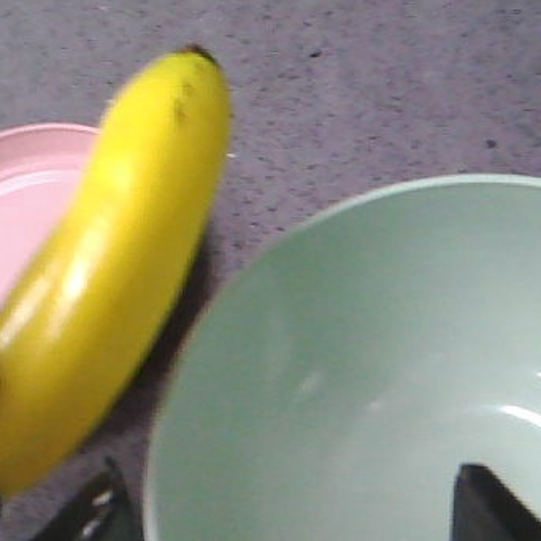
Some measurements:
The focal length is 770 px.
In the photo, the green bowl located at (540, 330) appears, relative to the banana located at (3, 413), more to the right.
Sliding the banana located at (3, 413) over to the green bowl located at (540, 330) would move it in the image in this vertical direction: up.
